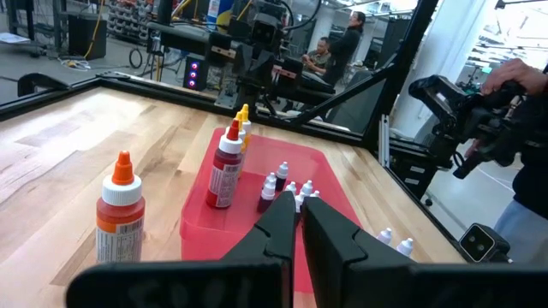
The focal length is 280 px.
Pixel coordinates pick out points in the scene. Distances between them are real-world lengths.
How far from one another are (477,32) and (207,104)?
420.2 centimetres

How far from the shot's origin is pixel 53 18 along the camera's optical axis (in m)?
3.46

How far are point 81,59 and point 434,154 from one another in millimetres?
4312

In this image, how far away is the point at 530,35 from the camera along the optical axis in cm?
337.4

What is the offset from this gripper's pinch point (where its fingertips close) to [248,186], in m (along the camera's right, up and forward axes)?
(-0.055, -0.031, 0.347)

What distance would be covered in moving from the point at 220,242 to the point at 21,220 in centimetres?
20.7

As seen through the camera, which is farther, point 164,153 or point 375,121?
point 375,121

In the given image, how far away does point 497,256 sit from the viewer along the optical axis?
16.87 inches

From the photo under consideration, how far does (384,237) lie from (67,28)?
4621 mm

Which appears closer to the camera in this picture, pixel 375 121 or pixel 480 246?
pixel 480 246

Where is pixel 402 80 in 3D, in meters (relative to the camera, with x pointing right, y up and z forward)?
(0.358, 0.216, 0.785)

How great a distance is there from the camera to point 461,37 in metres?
3.49

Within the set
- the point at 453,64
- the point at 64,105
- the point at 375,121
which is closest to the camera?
the point at 64,105

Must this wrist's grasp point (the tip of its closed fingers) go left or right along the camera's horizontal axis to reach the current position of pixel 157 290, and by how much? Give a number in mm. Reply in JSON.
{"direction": "left", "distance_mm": 25}

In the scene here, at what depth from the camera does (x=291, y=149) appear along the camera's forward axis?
19.59 inches

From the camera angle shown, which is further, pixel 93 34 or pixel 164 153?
pixel 93 34

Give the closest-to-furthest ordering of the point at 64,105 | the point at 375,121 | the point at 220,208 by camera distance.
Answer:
the point at 220,208 < the point at 64,105 < the point at 375,121

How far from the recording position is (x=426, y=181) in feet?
2.95

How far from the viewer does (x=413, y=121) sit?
3.84 meters

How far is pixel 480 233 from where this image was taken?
1.474 feet

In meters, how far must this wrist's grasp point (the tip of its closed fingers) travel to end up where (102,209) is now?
0.18

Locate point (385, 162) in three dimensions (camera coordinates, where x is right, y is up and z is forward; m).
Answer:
(0.297, -0.017, 0.751)

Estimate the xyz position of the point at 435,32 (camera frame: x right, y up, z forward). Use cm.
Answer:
(218.7, 171.2, 377.0)

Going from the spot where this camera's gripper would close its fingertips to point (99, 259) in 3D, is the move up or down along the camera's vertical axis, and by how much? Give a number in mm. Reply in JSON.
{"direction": "down", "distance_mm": 68}

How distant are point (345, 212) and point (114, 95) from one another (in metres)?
0.59

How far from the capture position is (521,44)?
3.44m

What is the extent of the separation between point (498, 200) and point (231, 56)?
3.46 metres
